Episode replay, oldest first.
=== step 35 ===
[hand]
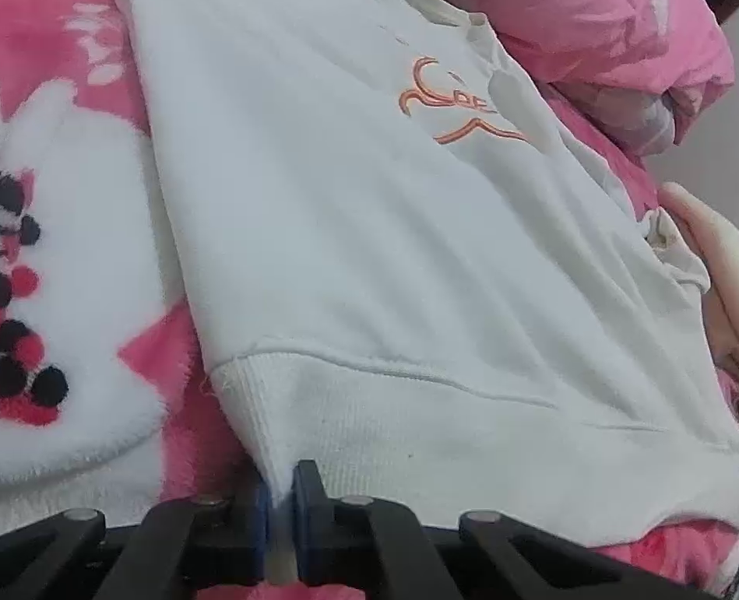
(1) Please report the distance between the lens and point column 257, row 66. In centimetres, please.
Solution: 24.5 centimeters
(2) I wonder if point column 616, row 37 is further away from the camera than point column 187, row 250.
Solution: yes
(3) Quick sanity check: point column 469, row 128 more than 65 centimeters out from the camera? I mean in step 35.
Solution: no
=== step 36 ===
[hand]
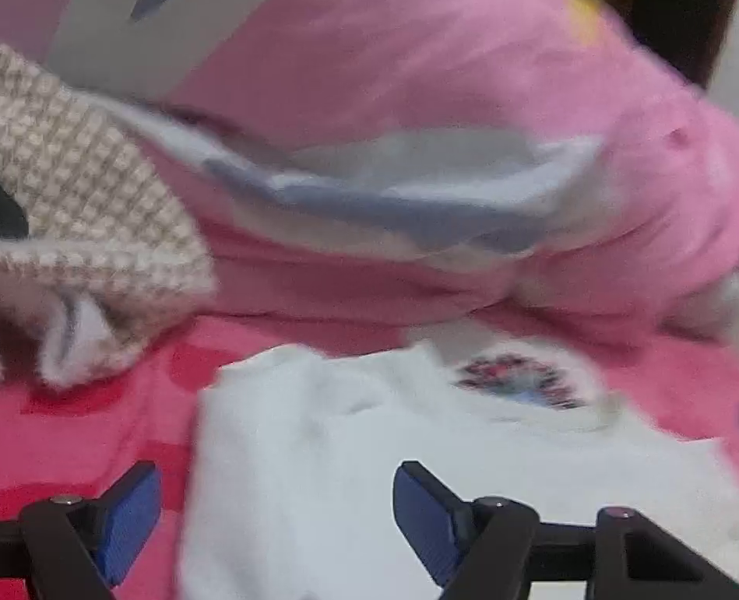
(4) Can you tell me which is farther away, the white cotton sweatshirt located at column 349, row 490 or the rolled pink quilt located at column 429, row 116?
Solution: the rolled pink quilt
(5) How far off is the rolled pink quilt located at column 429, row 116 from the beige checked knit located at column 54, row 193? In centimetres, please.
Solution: 22.4 centimeters
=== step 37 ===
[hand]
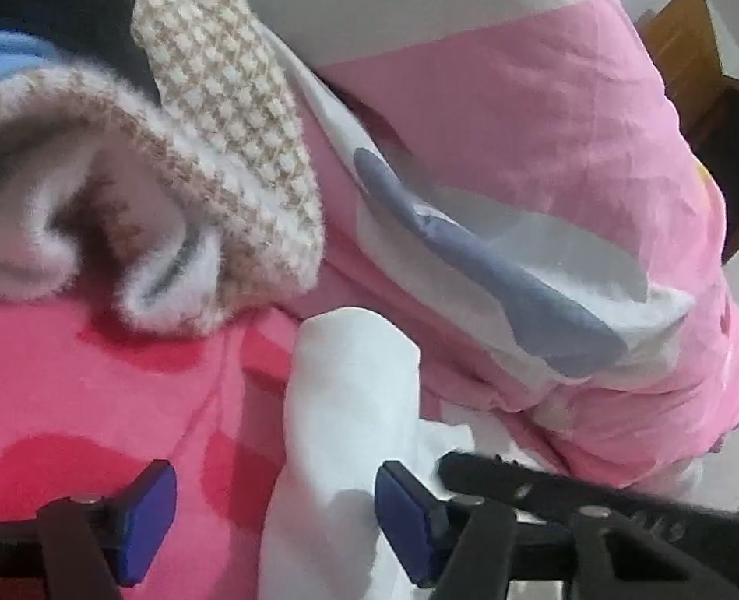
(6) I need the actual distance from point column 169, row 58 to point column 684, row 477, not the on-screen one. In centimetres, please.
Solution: 85.4 centimeters
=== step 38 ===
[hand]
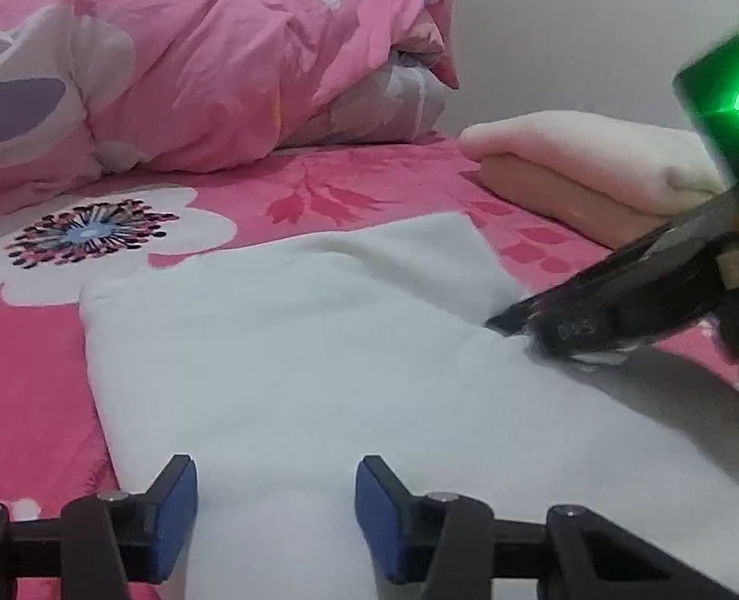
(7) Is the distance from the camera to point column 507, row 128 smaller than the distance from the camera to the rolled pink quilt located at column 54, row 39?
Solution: no
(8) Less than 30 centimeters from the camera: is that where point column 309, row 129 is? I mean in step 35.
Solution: yes
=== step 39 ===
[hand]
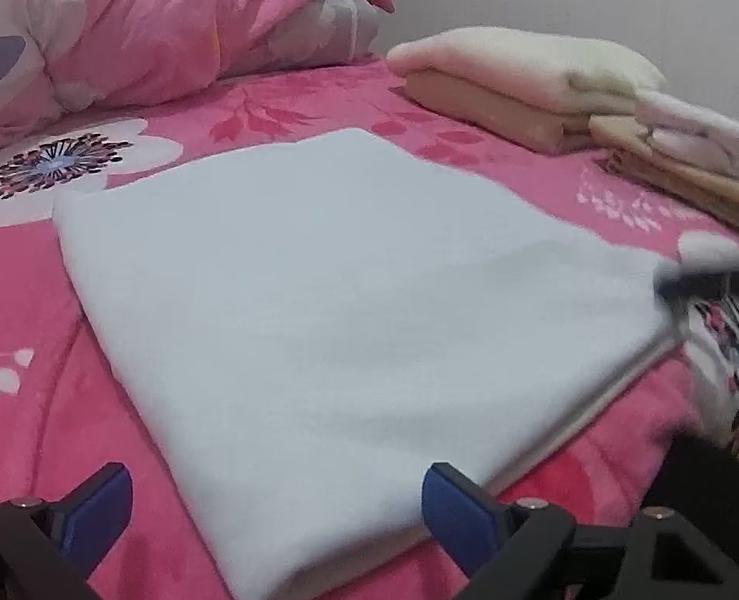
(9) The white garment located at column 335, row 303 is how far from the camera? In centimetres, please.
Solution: 22.1 centimeters
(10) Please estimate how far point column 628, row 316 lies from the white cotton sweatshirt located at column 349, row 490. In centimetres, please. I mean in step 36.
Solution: 39.3 centimeters
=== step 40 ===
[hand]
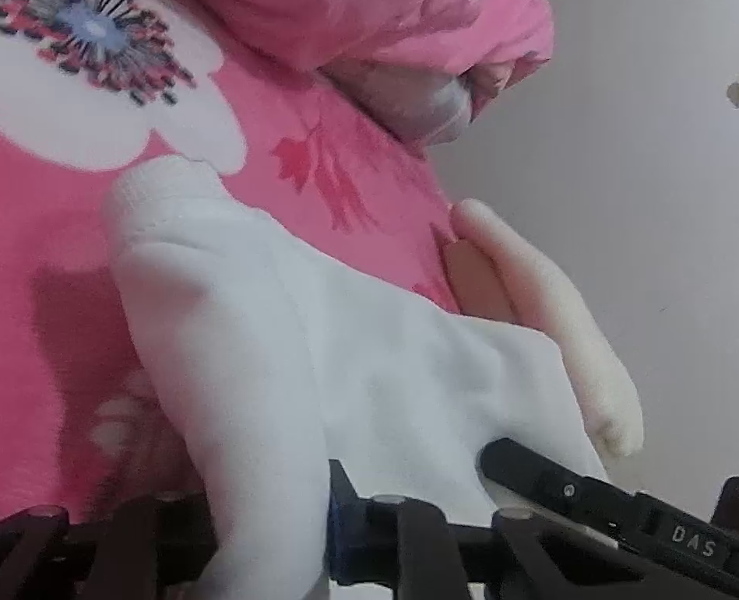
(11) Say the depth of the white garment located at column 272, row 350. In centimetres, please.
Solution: 11.4 centimeters
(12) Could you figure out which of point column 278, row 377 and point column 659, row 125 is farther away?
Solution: point column 659, row 125
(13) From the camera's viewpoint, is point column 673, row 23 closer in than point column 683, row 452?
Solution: no
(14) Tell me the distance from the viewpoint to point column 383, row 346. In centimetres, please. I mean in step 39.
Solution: 20.5 centimeters
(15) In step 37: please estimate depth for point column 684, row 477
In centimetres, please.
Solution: 75.6 centimeters
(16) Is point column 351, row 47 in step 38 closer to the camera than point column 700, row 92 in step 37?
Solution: yes
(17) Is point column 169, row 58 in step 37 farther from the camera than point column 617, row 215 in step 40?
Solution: no
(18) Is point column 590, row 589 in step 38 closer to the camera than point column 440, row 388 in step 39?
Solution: yes
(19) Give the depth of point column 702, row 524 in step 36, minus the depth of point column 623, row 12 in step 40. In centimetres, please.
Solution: -125.1 centimeters
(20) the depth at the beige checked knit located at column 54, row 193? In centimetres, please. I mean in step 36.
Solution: 28.8 centimeters
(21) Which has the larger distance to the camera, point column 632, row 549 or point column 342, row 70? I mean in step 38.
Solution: point column 342, row 70
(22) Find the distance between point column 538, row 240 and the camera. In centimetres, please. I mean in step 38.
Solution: 50.5 centimeters
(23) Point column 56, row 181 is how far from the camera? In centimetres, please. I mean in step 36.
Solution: 28.8 centimeters
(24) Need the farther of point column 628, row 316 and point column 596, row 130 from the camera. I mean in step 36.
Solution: point column 628, row 316
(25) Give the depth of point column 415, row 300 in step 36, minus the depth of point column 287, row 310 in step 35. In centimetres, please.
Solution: 28.0 centimeters
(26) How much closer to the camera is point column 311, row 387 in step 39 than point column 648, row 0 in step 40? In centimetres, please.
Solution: 137.3 centimeters
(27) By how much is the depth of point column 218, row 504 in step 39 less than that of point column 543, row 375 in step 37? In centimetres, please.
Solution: 26.8 centimeters
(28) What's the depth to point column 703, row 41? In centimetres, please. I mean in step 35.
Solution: 84.4 centimeters
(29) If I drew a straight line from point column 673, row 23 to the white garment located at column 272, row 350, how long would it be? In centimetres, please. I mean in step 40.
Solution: 192.3 centimeters
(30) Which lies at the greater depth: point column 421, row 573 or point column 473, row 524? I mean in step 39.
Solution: point column 421, row 573
